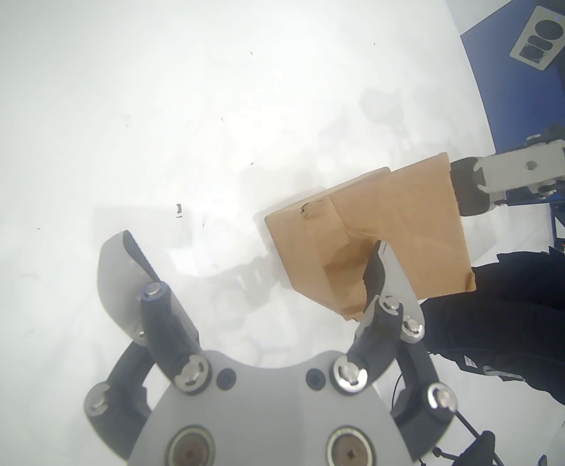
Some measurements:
Of the surface at (456, 261) and the surface at (196, 37), the camera is closer to the surface at (456, 261).
Of the surface at (340, 348) and the surface at (487, 96), the camera is closer to the surface at (340, 348).
Of the surface at (407, 303) and the surface at (243, 201), the camera is closer to the surface at (407, 303).
Seen from the camera, the surface at (393, 128) lies at a depth of 260 millimeters.
The vector from the surface at (243, 201) to the surface at (456, 261) has a length of 161 millimeters.
The distance separating the surface at (196, 37) and the surface at (340, 348) is roughly 343 millimeters.
The surface at (393, 128) lies at a distance from the surface at (407, 303) of about 256 millimeters.
